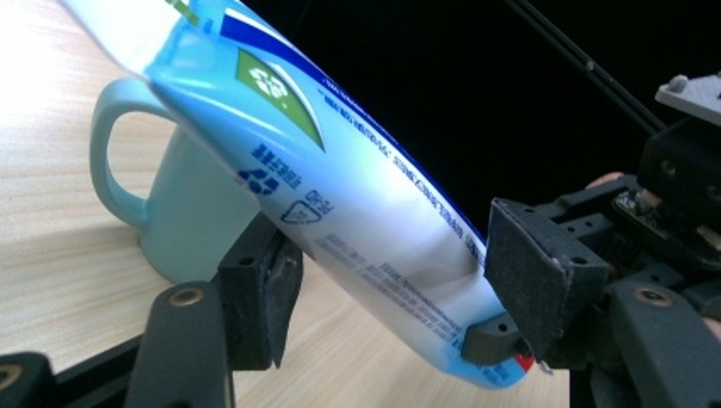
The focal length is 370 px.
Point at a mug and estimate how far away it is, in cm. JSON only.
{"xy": [196, 211], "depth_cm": 16.6}
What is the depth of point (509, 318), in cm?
13.3
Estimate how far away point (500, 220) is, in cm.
9.2
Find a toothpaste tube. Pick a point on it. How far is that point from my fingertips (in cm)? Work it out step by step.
Where the fingertips would meet: at (394, 225), depth: about 11.2 cm
Toothpaste tube: at (349, 198), depth: about 9.5 cm
Ahead = object depth - fingertip depth = 9.5 - 11.2 = -1.7 cm
Right of the fingertips: about -1.3 cm
Down from the fingertips: about -0.8 cm
Total distance = sqrt(ahead^2 + right^2 + down^2) = sqrt((-1.7)^2 + (-1.3)^2 + (-0.8)^2) = 2.3 cm
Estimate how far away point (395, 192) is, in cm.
9.9
